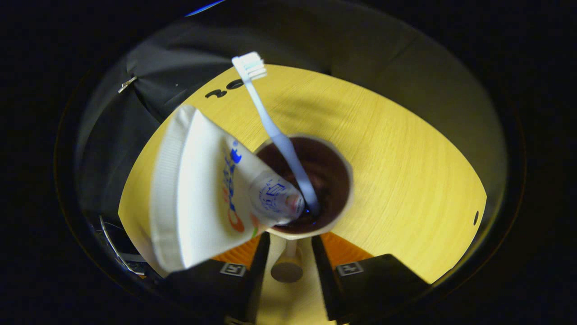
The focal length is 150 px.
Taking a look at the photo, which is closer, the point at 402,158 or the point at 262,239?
the point at 262,239

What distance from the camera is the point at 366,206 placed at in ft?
0.568

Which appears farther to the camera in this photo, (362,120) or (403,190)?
(362,120)

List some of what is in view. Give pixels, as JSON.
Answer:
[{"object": "white toothbrush", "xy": [270, 126]}, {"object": "cup", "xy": [342, 203]}, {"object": "white toothpaste tube", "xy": [203, 189]}]

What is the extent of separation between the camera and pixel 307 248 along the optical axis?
0.150 m

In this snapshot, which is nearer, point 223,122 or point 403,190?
point 403,190

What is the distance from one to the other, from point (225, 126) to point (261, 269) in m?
0.263

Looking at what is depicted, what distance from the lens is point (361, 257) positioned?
0.229 feet

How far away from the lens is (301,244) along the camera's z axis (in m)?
0.152

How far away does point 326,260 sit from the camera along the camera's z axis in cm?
7.3

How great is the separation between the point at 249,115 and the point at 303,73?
0.191 m

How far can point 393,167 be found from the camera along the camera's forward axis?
0.188m

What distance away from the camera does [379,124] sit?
217 millimetres

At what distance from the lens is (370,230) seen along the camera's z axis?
0.525ft

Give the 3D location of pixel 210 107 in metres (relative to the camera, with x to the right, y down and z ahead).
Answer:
(-0.184, -0.159, 0.279)

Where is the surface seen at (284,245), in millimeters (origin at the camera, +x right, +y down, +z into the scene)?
(-6, 109, 155)

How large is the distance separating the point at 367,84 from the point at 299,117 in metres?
0.182

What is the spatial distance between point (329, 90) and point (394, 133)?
16.3cm
